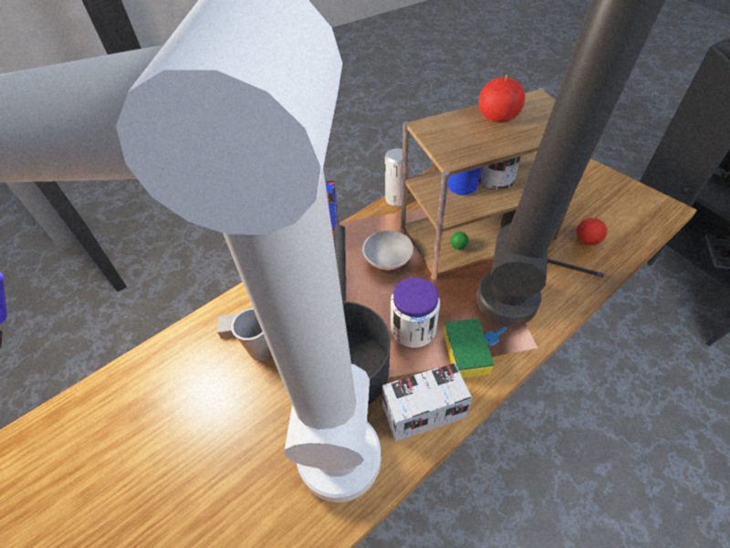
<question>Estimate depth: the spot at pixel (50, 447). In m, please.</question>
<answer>Approx. 0.765 m</answer>
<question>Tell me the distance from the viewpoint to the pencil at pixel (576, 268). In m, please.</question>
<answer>Approx. 0.952 m</answer>
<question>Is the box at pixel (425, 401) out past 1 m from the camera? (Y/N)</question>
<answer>N</answer>
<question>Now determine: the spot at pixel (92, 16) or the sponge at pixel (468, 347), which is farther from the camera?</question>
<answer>The spot at pixel (92, 16)</answer>
